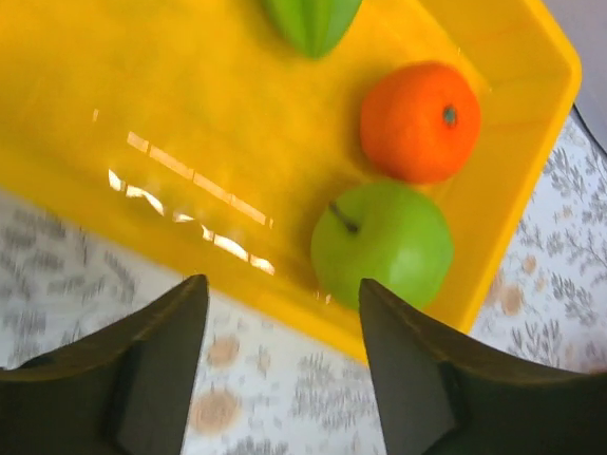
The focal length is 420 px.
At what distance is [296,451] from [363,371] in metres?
0.07

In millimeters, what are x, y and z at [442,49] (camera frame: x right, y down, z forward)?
(100, -128, 304)

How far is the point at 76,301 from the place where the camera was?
20.6cm

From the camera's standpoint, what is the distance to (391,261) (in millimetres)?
214

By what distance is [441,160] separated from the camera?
0.806 feet

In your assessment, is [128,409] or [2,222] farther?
[2,222]

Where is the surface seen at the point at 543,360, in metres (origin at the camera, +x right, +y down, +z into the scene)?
(0.239, 0.133, 0.416)

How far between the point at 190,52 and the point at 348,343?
176 mm

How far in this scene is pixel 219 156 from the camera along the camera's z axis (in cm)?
23.4

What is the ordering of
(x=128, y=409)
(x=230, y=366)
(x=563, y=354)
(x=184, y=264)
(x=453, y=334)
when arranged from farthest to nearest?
1. (x=563, y=354)
2. (x=230, y=366)
3. (x=184, y=264)
4. (x=453, y=334)
5. (x=128, y=409)

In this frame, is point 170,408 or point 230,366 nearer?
point 170,408

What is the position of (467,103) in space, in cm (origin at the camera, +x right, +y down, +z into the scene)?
(9.5, -7.2, 24.5)

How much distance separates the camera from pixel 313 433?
11.32 inches

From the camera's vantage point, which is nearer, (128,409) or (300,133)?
(128,409)

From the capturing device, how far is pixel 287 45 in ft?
0.81

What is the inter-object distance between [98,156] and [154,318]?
13.6 centimetres

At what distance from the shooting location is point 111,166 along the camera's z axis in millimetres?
207

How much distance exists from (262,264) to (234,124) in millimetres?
84

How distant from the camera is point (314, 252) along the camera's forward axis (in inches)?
9.59

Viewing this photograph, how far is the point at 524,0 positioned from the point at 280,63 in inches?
6.15

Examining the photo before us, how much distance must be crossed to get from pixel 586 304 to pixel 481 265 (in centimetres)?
26.3

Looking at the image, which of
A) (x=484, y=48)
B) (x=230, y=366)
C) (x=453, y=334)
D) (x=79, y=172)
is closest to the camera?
(x=453, y=334)

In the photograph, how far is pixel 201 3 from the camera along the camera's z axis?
0.22m
